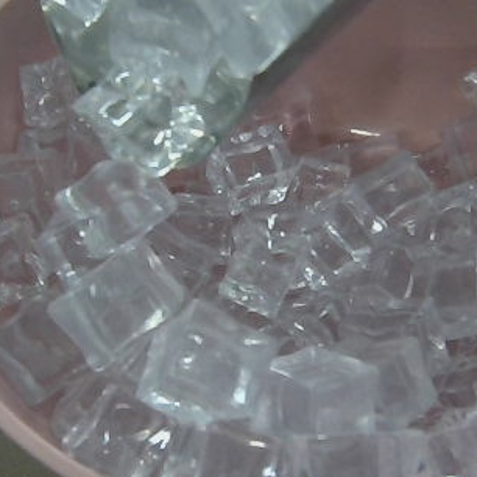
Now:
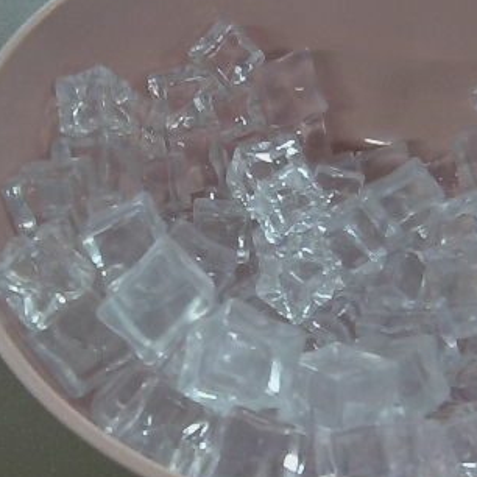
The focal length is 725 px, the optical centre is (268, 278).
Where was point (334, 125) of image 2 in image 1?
[320, 116]
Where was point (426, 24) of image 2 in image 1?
[416, 8]
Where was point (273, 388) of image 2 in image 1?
[238, 399]
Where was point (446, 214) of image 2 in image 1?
[435, 208]
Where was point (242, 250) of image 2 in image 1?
[224, 248]
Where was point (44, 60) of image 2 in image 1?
[8, 47]
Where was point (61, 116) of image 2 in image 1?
[26, 107]
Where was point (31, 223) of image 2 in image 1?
out of view
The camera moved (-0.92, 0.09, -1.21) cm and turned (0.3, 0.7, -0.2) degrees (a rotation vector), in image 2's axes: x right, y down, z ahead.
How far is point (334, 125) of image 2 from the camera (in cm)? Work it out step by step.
Same point in image 1: (320, 116)
Lens distortion: small
Corrected for the turn = (320, 116) rotated by (-0.3, -0.7, 0.2) degrees = (312, 120)
Parallax in x = 312 - 334 = -22 px
Pixels from centre = 312 - 268 = 44 px
Depth = (focal length * move right - pixels from centre * move ahead) / parallax = (725 * (-0.92) - 44 * (-1.21)) / (-22) = (-667 - (-53.24)) / (-22) = -613.76 / (-22) = 27.9 cm
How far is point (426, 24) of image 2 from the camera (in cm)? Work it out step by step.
Same point in image 1: (416, 8)
Lens distortion: small
Corrected for the turn = (416, 8) rotated by (-0.3, -0.7, 0.2) degrees = (407, 13)
Parallax in x = 407 - 426 = -19 px
Pixels from centre = 407 - 268 = 139 px
Depth = (focal length * move right - pixels from centre * move ahead) / parallax = (725 * (-0.92) - 139 * (-1.21)) / (-19) = (-667 - (-168.19)) / (-19) = -498.81 / (-19) = 26.3 cm
